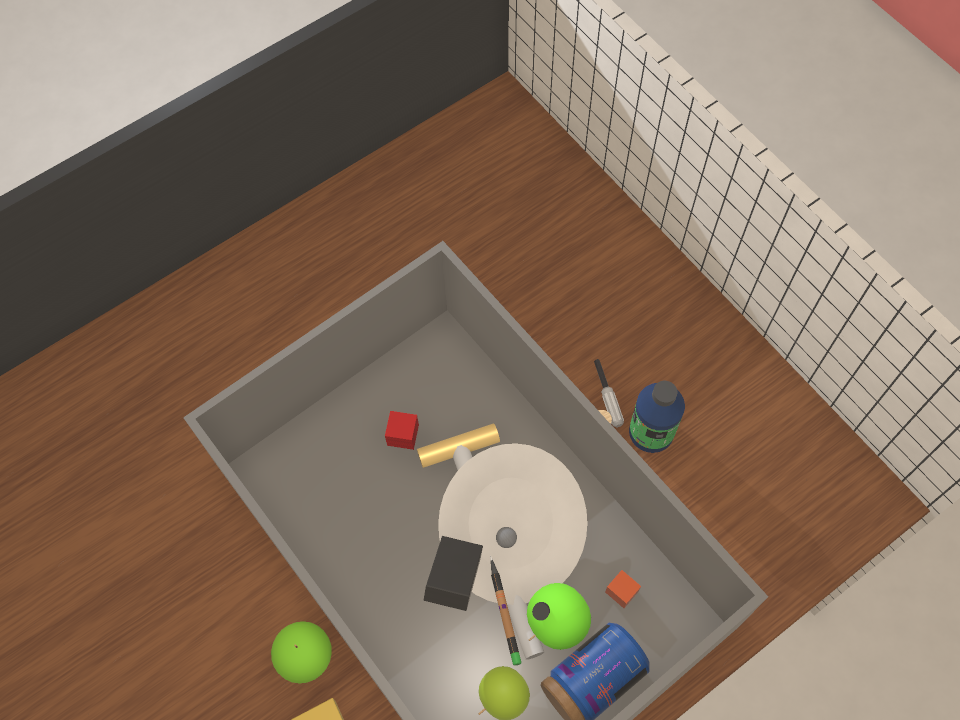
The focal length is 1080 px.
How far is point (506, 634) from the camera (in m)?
1.312
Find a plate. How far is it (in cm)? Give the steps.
Pixel: (522, 506)
Opposite edges: (474, 456), (553, 582)
Size in pixels = sqrt((553 - 474)^2 + (582 - 456)^2) = 149 px
Real size: about 19.3 cm
Depth = focal length * real size / size in pixels = 1080 * 19.3 / 149 = 139.9 cm
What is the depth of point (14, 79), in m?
2.544
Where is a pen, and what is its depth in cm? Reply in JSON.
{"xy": [505, 615], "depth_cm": 132.1}
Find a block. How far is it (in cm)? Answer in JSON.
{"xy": [401, 430], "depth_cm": 144.5}
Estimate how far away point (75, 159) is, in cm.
132.9
